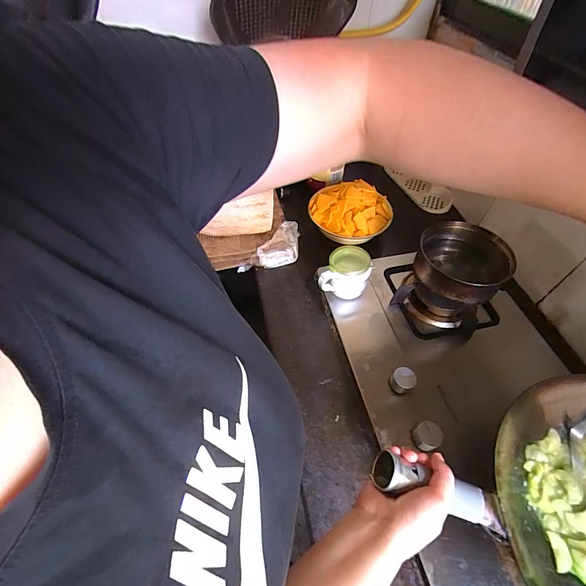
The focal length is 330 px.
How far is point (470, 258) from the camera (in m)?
0.604
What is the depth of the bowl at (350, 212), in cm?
83.0
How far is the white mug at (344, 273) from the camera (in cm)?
71.0
